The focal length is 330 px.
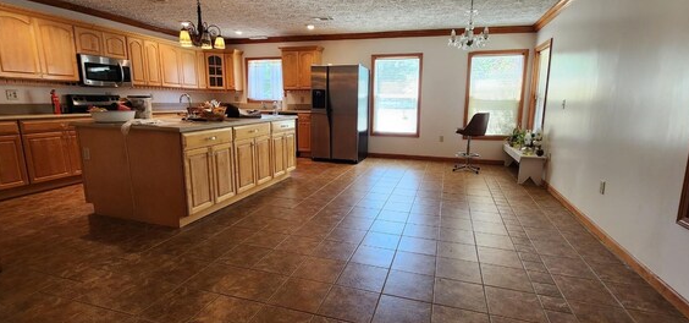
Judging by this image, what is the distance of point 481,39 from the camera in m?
4.36

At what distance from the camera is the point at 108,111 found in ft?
10.1

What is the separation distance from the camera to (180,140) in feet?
9.21

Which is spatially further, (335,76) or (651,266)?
(335,76)

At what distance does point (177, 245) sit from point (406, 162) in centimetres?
454

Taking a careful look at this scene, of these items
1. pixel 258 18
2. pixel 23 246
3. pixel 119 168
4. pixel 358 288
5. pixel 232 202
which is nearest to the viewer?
pixel 358 288

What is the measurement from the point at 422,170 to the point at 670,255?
12.0 feet

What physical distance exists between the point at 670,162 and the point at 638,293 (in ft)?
2.72

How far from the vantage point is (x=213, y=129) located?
3182 mm

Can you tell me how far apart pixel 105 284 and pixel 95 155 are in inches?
64.7

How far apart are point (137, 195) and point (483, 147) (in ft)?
18.0

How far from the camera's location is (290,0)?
13.9 feet

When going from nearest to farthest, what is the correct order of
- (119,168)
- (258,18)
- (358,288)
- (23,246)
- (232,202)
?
(358,288), (23,246), (119,168), (232,202), (258,18)

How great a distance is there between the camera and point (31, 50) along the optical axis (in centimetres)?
408

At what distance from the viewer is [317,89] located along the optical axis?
20.1ft

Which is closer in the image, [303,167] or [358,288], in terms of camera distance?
[358,288]

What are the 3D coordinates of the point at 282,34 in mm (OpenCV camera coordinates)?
(-1255, -2570, 6703)

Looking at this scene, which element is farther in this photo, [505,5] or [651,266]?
[505,5]

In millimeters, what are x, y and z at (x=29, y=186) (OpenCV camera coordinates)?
(-3809, 303, 3993)

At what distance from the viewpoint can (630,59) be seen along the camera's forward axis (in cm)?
253

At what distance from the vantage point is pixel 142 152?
2.97 metres

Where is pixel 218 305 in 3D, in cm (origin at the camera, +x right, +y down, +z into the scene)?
(-72, 82, 187)

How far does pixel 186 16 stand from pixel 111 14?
1113 mm
